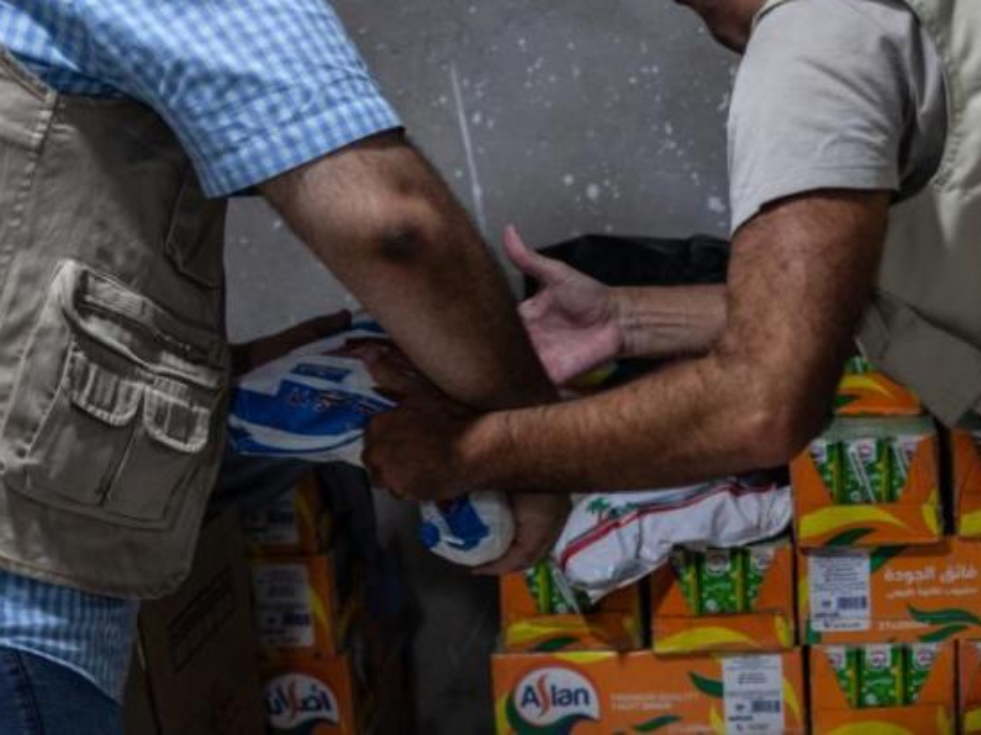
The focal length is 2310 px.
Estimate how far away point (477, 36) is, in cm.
311.4
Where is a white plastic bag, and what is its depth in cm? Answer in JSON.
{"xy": [334, 434], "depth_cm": 206.1}
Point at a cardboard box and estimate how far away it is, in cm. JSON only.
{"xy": [948, 591], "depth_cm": 282.0}
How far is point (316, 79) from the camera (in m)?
1.583
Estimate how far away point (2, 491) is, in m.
1.610
